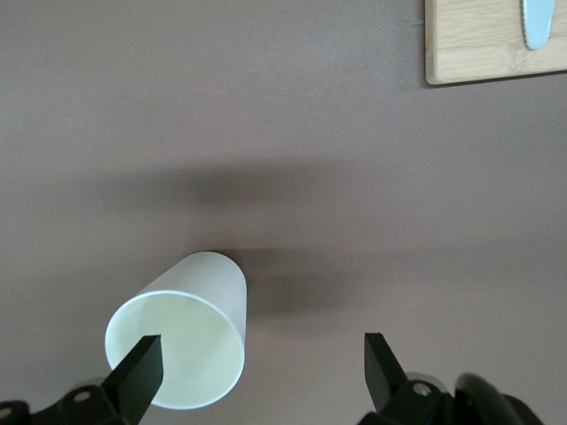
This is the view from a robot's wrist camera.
Please tell me the depth of point (x=433, y=376) as seen from the camera. Measure in millimetres. Reply in plain English.
Answer: Seen from the camera, point (x=433, y=376) lies at a depth of 275mm.
I want the one farther from the camera, point (x=487, y=232) or point (x=108, y=335). Reply in plain English.
Answer: Between point (x=108, y=335) and point (x=487, y=232), the one that lies farther from the camera is point (x=487, y=232).
What's the range from the camera to point (x=424, y=41) (millimetres)? Reply in plain English.
Answer: In this image, the depth of point (x=424, y=41) is roughly 210mm.
Kindly provide the distance between point (x=433, y=376) and point (x=424, y=41). Measure in millimetres. Reply in plain English.
Answer: The 3D distance between point (x=433, y=376) and point (x=424, y=41) comes to 250mm.
Give the depth of point (x=535, y=115) relative to the camera. Measure in millimetres. Reply in plain English.
Answer: Relative to the camera, point (x=535, y=115) sits at a depth of 220mm.
How far away from the viewer does point (x=166, y=305) sit (millimetres)? Reply in plain English.
Answer: The camera sees point (x=166, y=305) at a depth of 227mm.
Give the depth of point (x=308, y=20) relative to the camera. Measure in millimetres. Reply in plain English.
Answer: The estimated depth of point (x=308, y=20) from the camera is 210mm.
